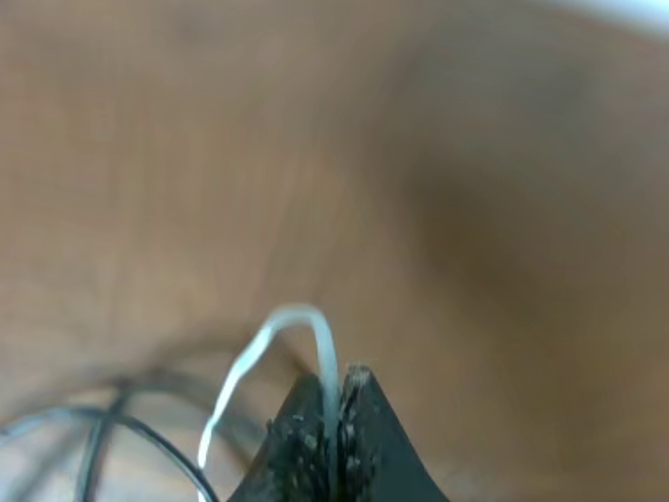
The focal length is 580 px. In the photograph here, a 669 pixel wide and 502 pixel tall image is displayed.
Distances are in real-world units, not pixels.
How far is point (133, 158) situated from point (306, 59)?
11.4cm

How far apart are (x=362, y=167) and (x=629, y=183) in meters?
0.163

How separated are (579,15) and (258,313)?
27.8 cm

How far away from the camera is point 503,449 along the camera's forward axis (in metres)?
0.304

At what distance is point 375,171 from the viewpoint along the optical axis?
0.325 meters

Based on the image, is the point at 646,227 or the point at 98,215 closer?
the point at 98,215

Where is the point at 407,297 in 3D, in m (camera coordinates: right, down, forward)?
(0.039, 0.024, 0.313)

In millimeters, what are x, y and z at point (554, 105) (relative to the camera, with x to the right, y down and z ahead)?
(134, -89, 350)

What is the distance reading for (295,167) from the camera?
0.318m

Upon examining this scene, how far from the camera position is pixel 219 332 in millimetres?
295

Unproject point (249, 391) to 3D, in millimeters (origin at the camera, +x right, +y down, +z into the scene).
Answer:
(-43, 70, 291)

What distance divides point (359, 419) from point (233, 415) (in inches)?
8.89

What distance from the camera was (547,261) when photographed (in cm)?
32.9

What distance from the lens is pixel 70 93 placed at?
0.307 m

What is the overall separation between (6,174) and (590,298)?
1.064 ft

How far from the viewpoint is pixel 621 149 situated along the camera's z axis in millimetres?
351

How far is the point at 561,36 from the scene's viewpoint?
0.361 m

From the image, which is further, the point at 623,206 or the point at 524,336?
the point at 623,206

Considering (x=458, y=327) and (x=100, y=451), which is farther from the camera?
(x=458, y=327)

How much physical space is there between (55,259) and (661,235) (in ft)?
1.113

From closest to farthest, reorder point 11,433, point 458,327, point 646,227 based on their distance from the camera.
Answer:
point 11,433, point 458,327, point 646,227

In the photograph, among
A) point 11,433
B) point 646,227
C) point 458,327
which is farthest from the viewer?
point 646,227

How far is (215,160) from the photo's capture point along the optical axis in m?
0.312
